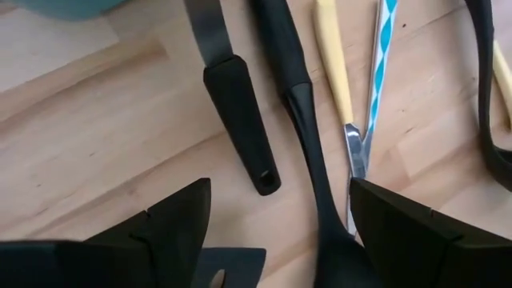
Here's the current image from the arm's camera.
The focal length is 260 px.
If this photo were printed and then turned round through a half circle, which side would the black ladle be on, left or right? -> Left.
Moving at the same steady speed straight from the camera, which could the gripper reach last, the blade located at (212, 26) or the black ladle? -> The black ladle.
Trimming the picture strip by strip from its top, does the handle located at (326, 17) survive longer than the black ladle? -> No.
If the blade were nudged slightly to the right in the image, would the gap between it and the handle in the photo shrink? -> Yes.
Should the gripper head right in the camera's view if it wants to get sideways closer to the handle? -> Yes.
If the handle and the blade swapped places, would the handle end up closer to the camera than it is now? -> Yes.
